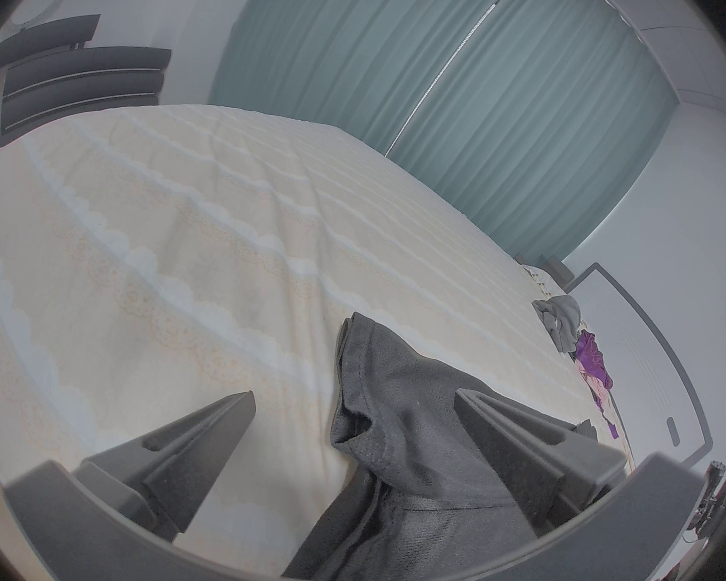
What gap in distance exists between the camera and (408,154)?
1314mm

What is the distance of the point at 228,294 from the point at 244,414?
70 mm

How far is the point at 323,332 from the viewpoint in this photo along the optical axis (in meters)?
0.136

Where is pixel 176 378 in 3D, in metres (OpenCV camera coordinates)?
(-0.082, 0.039, 0.074)

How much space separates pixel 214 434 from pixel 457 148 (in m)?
1.670

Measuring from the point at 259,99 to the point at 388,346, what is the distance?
78.07 inches

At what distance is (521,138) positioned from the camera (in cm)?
107.1

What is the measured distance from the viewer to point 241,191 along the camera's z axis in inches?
7.09

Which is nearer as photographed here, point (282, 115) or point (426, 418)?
point (426, 418)

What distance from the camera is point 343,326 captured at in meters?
0.147

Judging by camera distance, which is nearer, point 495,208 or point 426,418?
point 426,418

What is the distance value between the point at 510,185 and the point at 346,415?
1.765 m

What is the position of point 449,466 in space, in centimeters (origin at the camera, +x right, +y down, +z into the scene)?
(4.9, 9.9, 9.7)

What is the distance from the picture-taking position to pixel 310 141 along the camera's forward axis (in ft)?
1.541

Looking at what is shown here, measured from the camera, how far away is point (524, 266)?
133.1cm

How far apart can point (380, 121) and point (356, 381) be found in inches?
63.35

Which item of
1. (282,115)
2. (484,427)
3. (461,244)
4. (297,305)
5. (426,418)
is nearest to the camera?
(484,427)

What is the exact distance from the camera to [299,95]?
3.855ft

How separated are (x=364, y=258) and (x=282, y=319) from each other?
0.390 feet

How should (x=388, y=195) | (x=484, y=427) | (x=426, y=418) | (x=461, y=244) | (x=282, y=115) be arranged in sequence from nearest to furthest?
(x=484, y=427), (x=426, y=418), (x=388, y=195), (x=461, y=244), (x=282, y=115)

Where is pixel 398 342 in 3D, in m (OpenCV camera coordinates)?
(0.023, 0.034, 0.142)

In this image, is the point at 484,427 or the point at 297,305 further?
the point at 297,305

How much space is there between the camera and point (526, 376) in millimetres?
264
